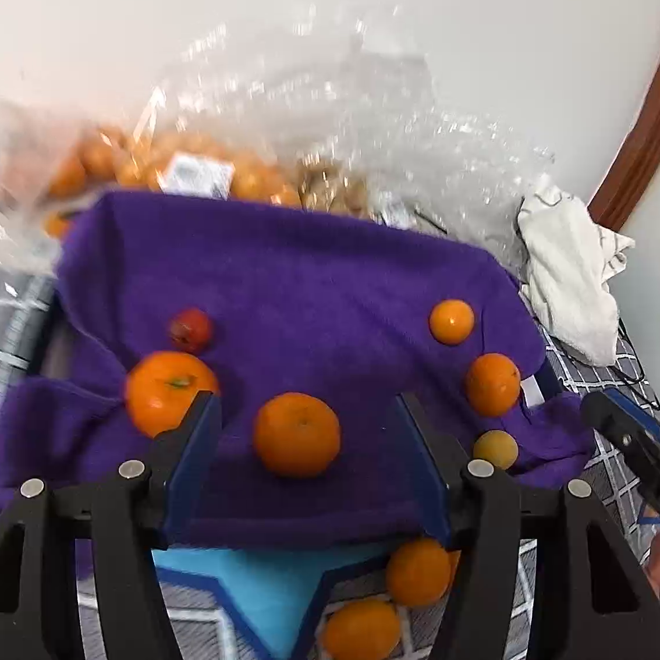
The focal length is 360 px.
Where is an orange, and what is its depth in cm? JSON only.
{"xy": [297, 432], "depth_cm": 14.7}
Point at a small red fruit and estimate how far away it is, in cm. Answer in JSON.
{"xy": [190, 330], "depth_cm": 17.7}
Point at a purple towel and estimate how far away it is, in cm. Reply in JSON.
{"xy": [319, 304], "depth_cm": 24.1}
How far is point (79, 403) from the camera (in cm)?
13.7
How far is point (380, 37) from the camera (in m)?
0.29
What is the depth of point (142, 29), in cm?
24.4
